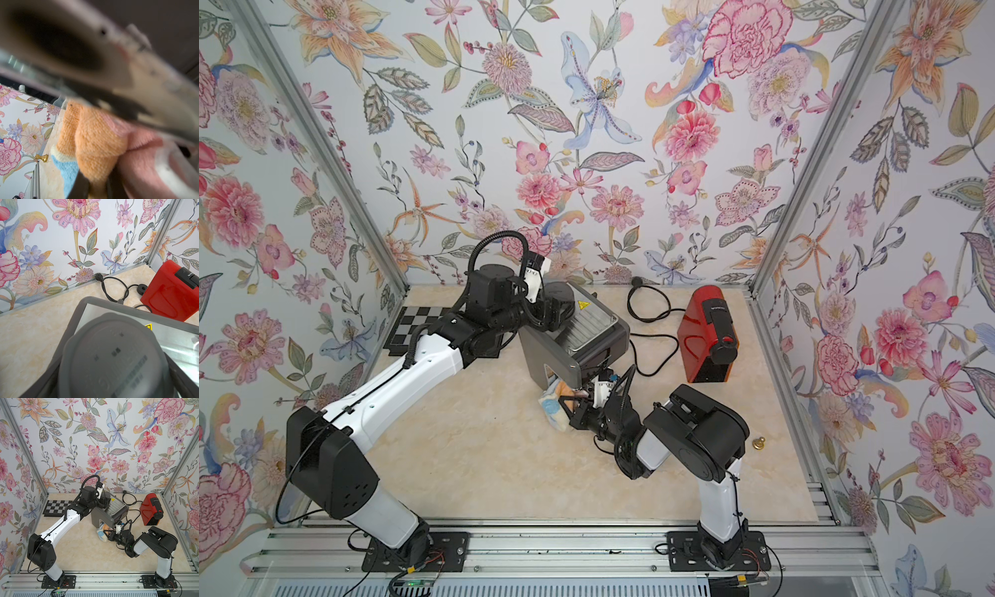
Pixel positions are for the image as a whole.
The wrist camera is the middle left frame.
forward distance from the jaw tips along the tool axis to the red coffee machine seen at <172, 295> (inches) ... 11.6
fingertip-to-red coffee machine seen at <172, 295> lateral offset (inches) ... right: 8.1
